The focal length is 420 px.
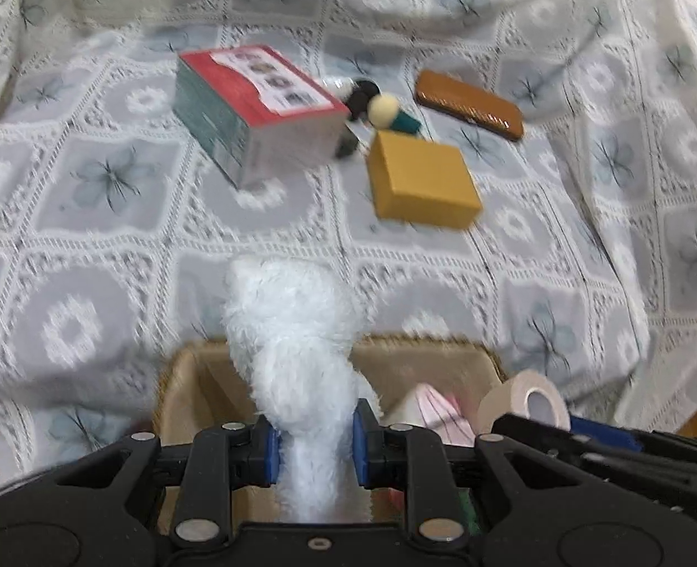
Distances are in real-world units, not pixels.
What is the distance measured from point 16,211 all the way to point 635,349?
22.80 inches

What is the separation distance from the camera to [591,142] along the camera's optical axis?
43.6cm

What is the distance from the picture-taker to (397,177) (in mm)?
325

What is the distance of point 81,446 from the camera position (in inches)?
9.27

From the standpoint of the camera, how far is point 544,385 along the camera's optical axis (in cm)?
19.0

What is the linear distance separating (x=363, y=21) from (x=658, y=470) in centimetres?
52.8

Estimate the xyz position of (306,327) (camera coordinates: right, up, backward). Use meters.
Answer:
(-0.013, -0.013, -0.125)

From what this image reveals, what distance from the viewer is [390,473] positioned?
9.0 centimetres

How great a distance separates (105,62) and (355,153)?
1.031 feet

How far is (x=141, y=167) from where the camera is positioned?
11.87 inches

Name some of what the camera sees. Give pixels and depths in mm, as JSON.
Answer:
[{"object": "brown case", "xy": [467, 101], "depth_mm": 493}, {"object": "tape roll", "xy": [526, 404], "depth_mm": 177}, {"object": "red-topped box", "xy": [257, 111], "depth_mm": 282}, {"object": "yellow box", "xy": [420, 186], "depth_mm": 328}, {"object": "white fluffy plush toy", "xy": [293, 332], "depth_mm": 123}, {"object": "beige fabric basket", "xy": [201, 377], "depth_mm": 238}]

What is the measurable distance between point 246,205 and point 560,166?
41.4 centimetres

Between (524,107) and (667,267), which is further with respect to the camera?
(524,107)

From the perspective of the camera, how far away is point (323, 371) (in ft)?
0.386

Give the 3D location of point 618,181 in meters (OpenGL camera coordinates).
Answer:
(0.339, 0.131, -0.428)

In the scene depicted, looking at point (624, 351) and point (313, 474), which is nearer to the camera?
point (313, 474)

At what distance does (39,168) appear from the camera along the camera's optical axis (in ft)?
0.871

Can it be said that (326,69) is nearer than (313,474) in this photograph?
No
